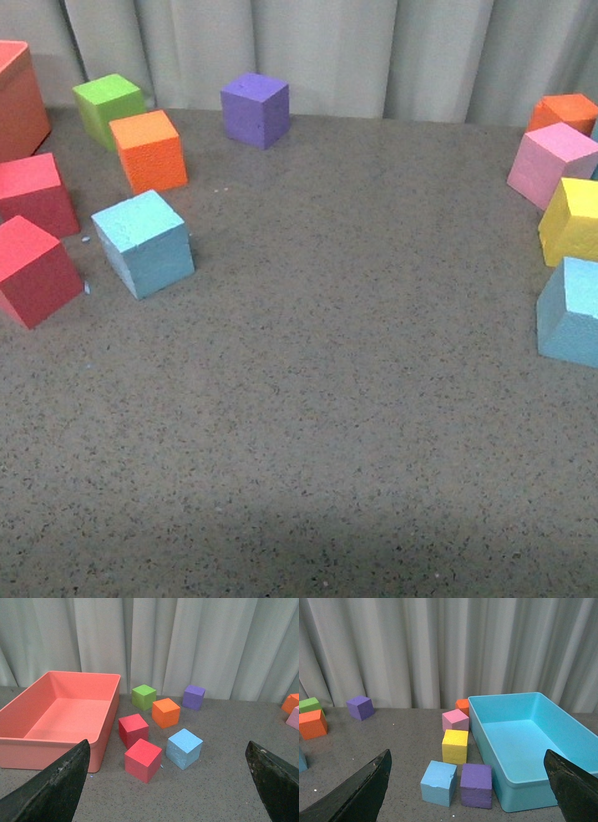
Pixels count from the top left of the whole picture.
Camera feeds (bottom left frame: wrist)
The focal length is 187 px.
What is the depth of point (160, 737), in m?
0.527
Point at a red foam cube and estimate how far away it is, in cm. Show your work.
Location: (142, 760)
Edge pixels: (133, 775), (152, 743)
Apparent size = sqrt((152 - 133)^2 + (775 - 743)^2) = 37 px
True size: about 8.0 cm
Depth = focal length * true size / apparent size = 187 * 8.0 / 37 = 40.4 cm
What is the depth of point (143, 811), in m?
0.348
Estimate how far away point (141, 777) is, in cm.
39.5
